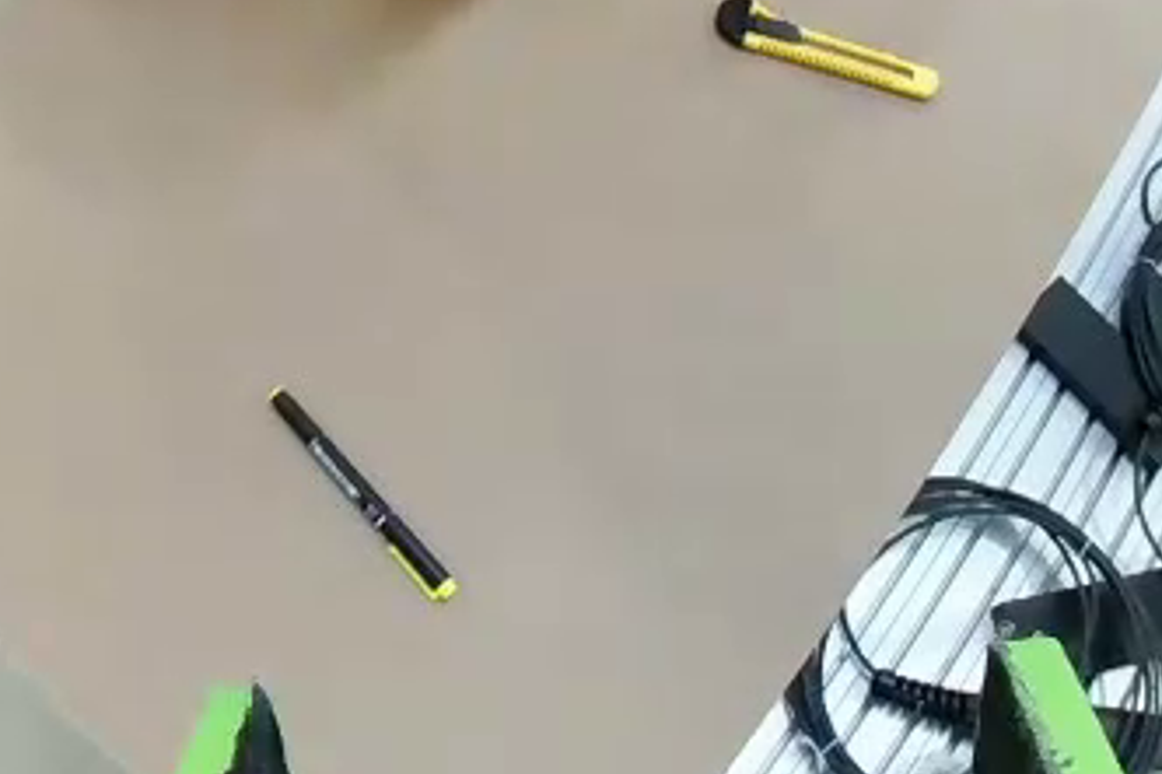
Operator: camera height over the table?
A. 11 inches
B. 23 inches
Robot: B
